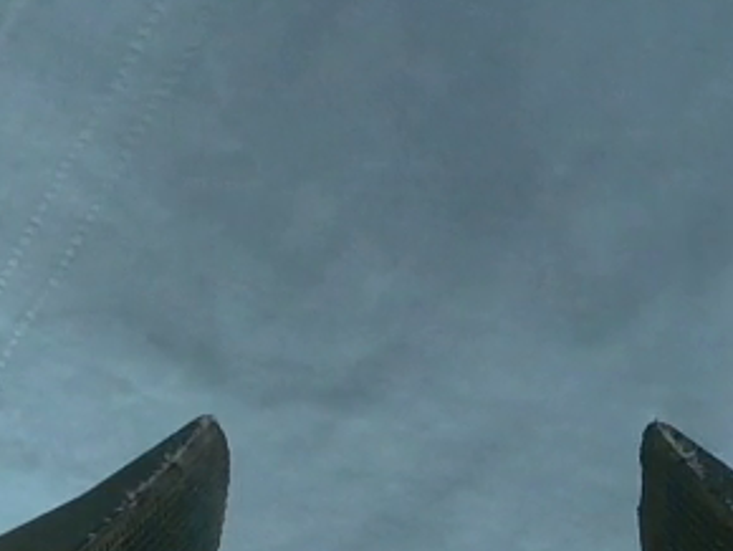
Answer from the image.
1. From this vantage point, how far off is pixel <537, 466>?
18 cm
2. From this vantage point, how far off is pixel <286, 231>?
15 cm
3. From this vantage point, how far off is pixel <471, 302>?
16 cm
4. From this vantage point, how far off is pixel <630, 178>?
15 cm
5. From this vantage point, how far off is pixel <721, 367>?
17 cm
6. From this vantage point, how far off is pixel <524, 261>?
16 cm
